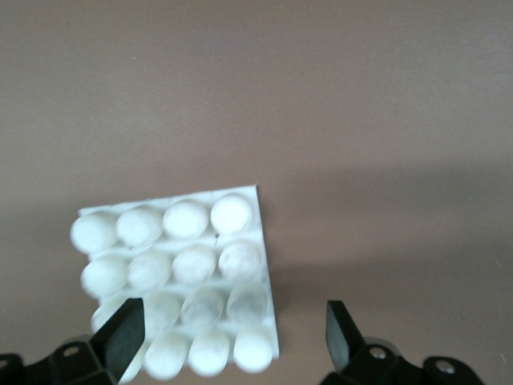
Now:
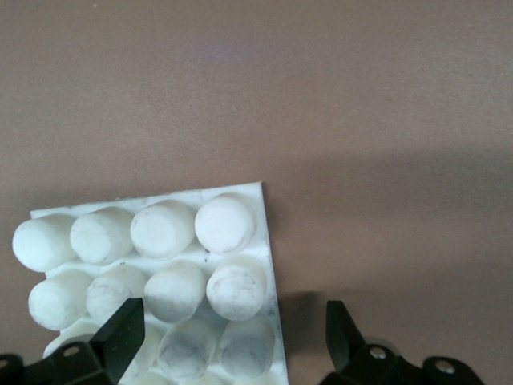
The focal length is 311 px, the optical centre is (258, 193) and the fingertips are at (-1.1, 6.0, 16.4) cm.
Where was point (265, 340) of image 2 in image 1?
[261, 299]
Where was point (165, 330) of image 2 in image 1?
[187, 294]
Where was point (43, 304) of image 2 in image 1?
[94, 278]
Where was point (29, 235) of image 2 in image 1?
[86, 226]
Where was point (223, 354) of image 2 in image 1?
[231, 308]
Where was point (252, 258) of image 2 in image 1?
[250, 240]
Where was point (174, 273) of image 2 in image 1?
[194, 251]
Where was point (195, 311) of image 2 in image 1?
[210, 278]
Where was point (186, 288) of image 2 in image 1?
[204, 261]
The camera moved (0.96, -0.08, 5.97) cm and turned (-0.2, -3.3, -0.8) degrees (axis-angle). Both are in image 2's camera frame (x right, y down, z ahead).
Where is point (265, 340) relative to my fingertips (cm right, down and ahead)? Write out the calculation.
Same point in image 1: (261, 299)
Lens distortion: small
With the camera's turn undone = (261, 299) rotated by (0.2, 3.3, 0.8) degrees = (277, 298)
Disparity in y = 298 − 340 = -42 px
Pixels from centre = 298 − 193 = 105 px
Depth = (focal length × move down − pixels from centre × move ahead) ÷ disparity = (311 × (-0.08) − 105 × 5.97) ÷ (-42) = (-24.88 − 626.85) ÷ (-42) = -651.73 ÷ (-42) = 15.5 cm
Right of the camera = (x − centre x) × depth ÷ focal length = (265 − 258) × 15.5 ÷ 311 = 0.3 cm
Down from the camera = (y − centre y) × depth ÷ focal length = (340 − 193) × 15.5 ÷ 311 = 7.3 cm
From the fingertips = (right, down, depth) − fingertips = (0.3, 7.3, 15.5) − (-1.1, 6.0, 16.4) = (1.4, 1.3, -0.9) cm
Is that point where the fingertips would close? maybe
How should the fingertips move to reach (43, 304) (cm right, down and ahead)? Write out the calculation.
Same point in image 1: (94, 278)
Lens distortion: small
With the camera's turn undone = (94, 278) rotated by (0.2, 3.3, 0.8) degrees = (115, 272)
Disparity in x = 115 − 43 = 72 px
Pixels from centre = 115 − 258 = -143 px
Depth = (focal length × move right − pixels from centre × move ahead) ÷ disparity = (311 × 0.96 − (-143) × 5.97) ÷ 72 = (298.56 − (-853.71)) ÷ 72 = 1152.27 ÷ 72 = 16.0 cm
Right of the camera ≈ -11.2 cm
Down from the camera ≈ 5.8 cm
From the fingertips = (right, down, depth) − fingertips = (-11.2, 5.8, 16.0) − (-1.1, 6.0, 16.4) = (-10.1, -0.2, -0.4) cm
Is that point where the fingertips would close? no
